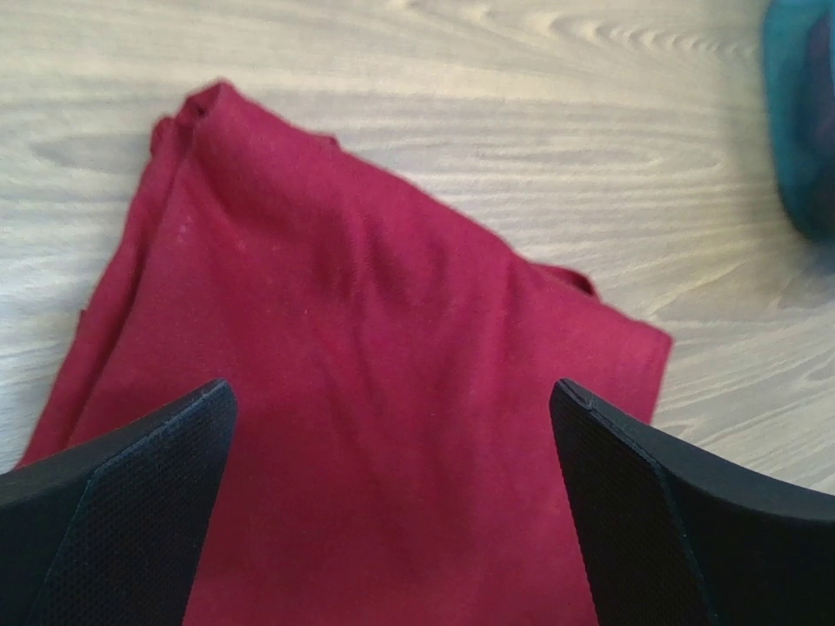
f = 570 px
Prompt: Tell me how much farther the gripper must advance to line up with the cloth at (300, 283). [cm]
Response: Looks like 7.6 cm.

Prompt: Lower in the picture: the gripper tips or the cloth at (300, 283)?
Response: The gripper tips are lower in the picture.

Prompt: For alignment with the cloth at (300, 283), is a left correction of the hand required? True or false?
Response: True.

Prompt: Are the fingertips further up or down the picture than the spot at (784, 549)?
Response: The fingertips are further up in the picture.

